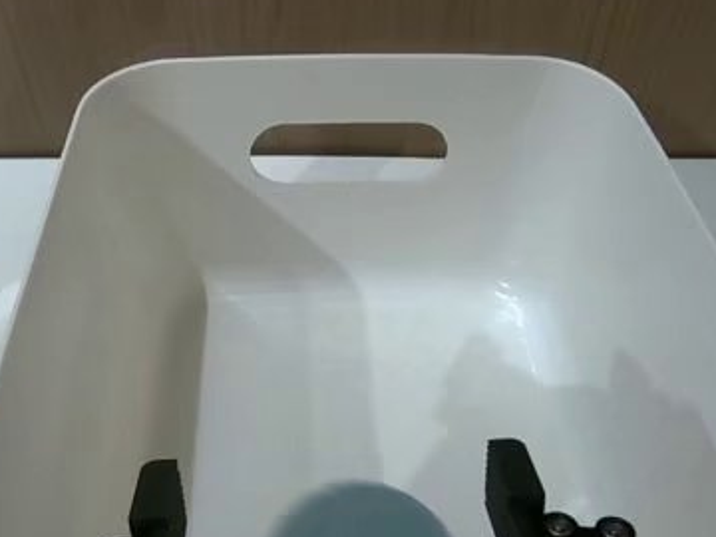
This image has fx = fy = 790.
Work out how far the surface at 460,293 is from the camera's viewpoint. 36.1 cm
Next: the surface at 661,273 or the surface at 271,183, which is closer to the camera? the surface at 661,273
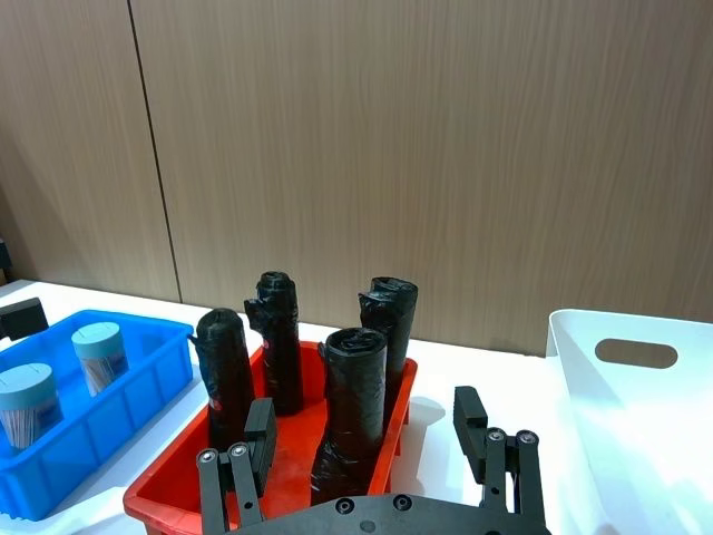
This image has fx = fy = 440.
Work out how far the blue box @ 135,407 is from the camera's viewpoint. 46.4 cm
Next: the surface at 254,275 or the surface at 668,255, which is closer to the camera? the surface at 668,255
